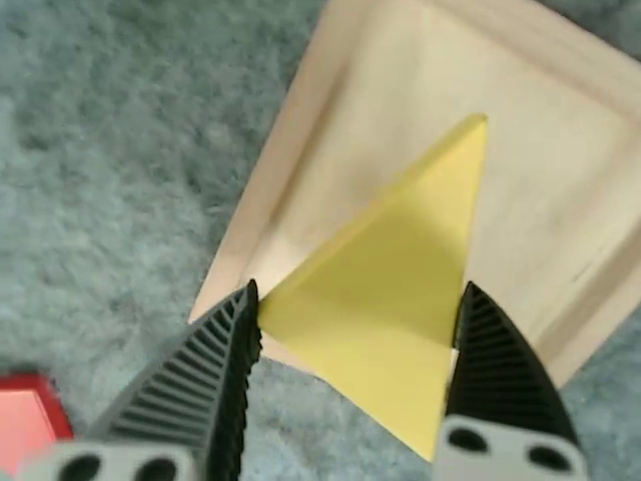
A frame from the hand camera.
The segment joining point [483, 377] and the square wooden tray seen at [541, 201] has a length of 4.9 centimetres.
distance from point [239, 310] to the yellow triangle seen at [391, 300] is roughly 3.6 centimetres
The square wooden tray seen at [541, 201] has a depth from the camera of 11.2 centimetres.
